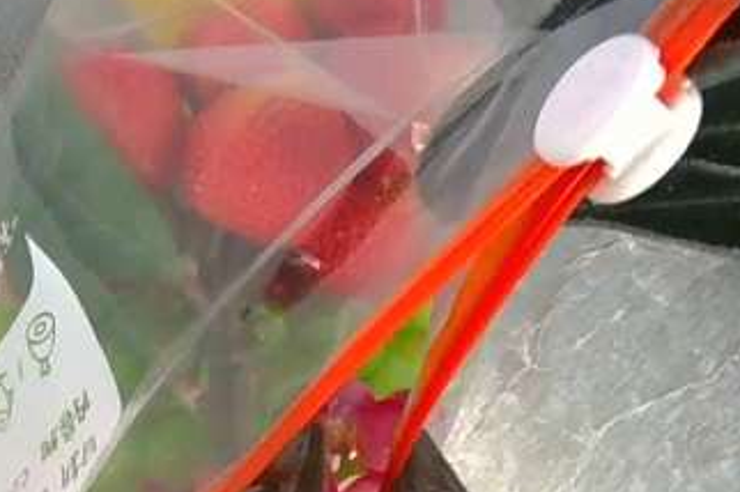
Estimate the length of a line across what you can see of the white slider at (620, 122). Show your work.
Real span ≈ 1.5 cm
Opposite edges: (567, 74), (670, 166)
Apparent span = sqrt((670 - 567)^2 + (166 - 74)^2) = 138 px
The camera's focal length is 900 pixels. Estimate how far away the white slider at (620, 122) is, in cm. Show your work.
Depth = focal length * real span / apparent span = 900 * 1.5 / 138 = 9.8 cm
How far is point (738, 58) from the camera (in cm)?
9.1
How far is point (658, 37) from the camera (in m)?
0.095
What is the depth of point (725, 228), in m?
0.133
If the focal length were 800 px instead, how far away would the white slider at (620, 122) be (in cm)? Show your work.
Depth = focal length * real span / apparent span = 800 * 1.5 / 138 = 8.7 cm
